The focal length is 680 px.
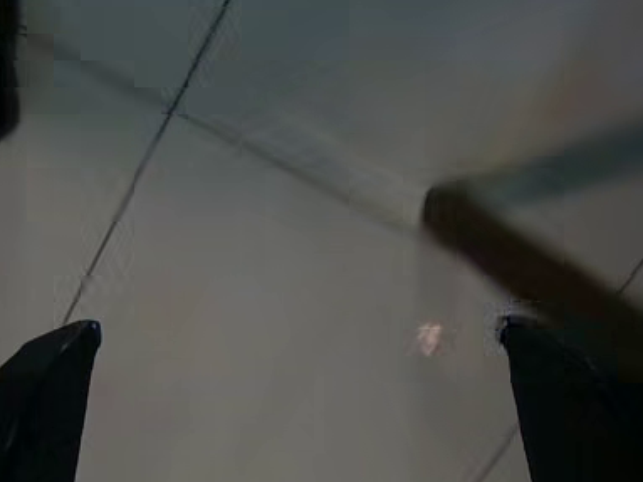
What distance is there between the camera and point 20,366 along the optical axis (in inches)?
3.32

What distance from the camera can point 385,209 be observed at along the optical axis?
2.226 ft

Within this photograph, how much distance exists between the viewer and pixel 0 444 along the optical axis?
0.074 meters

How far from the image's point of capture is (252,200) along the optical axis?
637mm

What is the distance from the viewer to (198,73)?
1.878ft

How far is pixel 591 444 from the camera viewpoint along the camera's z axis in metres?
0.089

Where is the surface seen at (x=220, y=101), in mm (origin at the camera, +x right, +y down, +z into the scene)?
(-89, -123, 591)

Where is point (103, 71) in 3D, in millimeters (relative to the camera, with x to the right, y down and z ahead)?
(-180, -140, 543)

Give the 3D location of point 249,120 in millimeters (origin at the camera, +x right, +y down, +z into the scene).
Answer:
(-65, -108, 604)

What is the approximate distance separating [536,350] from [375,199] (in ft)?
1.878

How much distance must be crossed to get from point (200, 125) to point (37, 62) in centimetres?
14.5

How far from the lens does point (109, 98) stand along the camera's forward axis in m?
0.554

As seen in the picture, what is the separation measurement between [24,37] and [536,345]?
0.523 m

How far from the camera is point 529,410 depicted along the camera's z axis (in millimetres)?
105

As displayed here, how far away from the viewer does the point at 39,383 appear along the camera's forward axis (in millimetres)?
81
